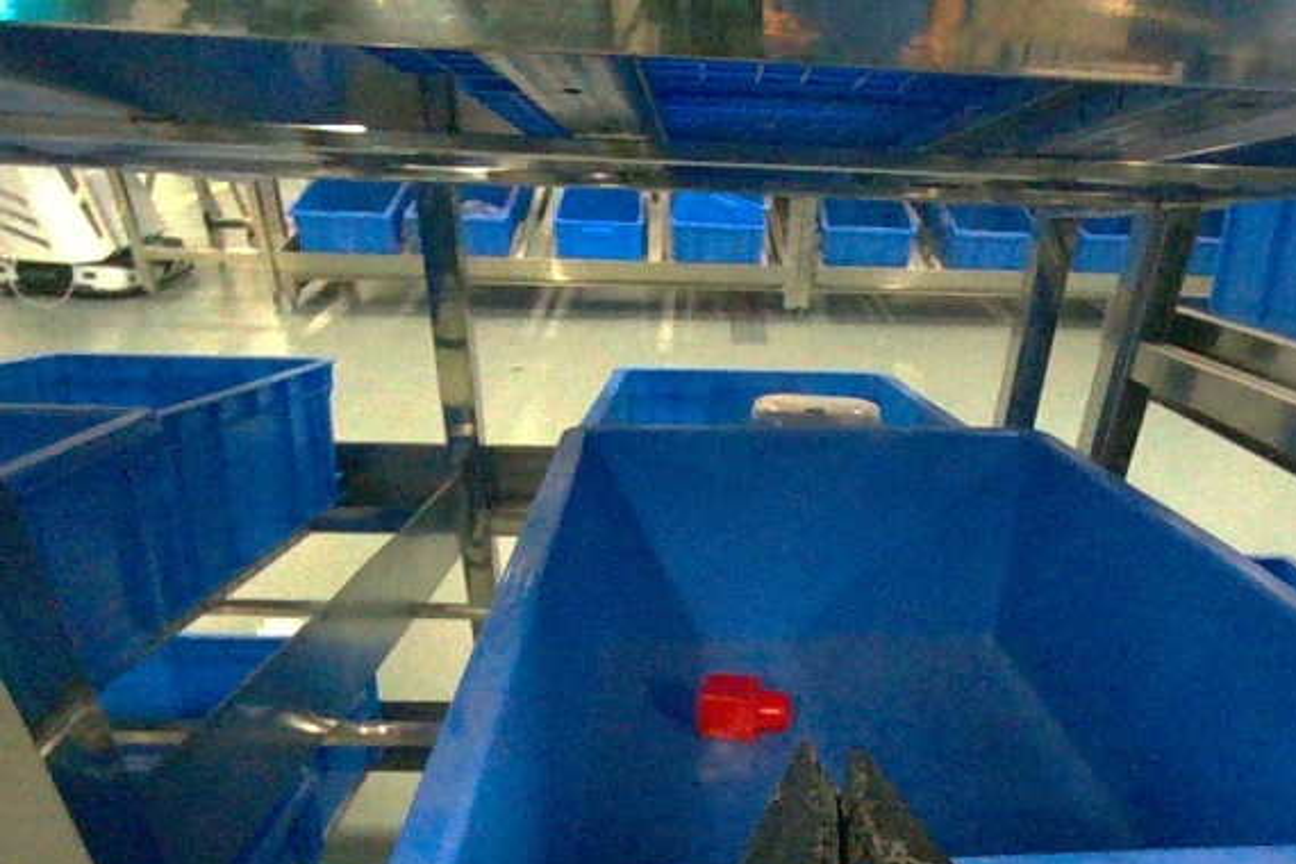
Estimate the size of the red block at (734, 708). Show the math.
Actual size ≈ 6.2 cm
Edges: (696, 708), (792, 708)
Size in pixels = 792 - 696 = 96 px
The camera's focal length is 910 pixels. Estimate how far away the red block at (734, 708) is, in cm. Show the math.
Distance = focal length * actual size / size in pixels = 910 * 6.2 / 96 = 58.8 cm
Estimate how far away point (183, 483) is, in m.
0.744
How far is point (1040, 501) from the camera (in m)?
0.660
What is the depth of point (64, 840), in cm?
36.8
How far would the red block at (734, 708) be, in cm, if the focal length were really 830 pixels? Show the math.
Distance = focal length * actual size / size in pixels = 830 * 6.2 / 96 = 53.6 cm
